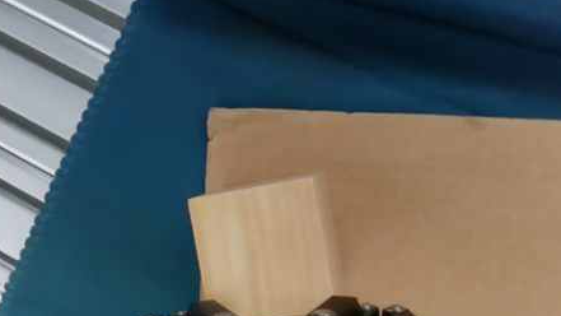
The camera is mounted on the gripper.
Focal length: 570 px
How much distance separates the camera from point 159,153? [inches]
13.0 inches
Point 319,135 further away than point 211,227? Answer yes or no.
Yes
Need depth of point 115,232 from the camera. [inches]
13.2 inches
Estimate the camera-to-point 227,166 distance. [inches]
12.7 inches
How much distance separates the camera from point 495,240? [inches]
11.9 inches
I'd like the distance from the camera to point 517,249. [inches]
11.8 inches
